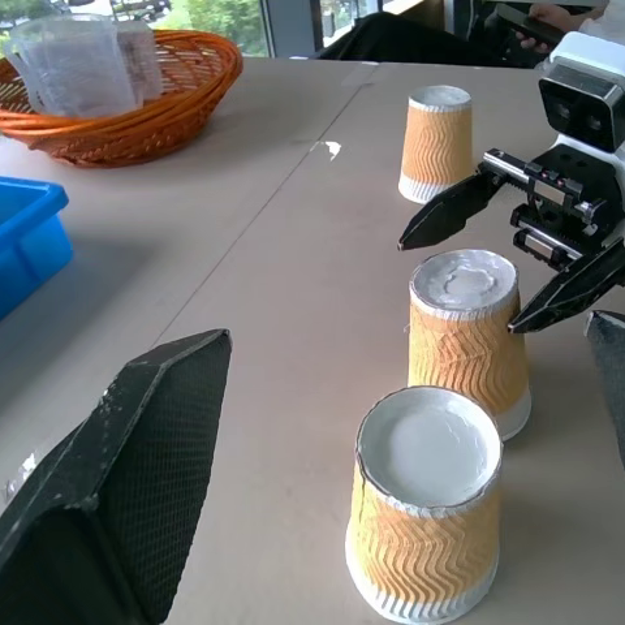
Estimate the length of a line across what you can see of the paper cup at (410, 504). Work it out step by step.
Physical size ≈ 5.7 cm
Edge pixels: (353, 501), (499, 510)
Size in the image = √((499 − 353)² + (510 − 501)²) = 146 px
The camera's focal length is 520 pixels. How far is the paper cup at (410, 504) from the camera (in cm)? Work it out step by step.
Depth = focal length × physical size / size in the image = 520 × 5.7 / 146 = 20.3 cm
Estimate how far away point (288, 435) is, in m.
0.288
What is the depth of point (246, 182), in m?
0.500
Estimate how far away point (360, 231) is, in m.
0.428
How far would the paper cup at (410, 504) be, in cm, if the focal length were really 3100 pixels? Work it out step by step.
Depth = focal length × physical size / size in the image = 3100 × 5.7 / 146 = 121.0 cm
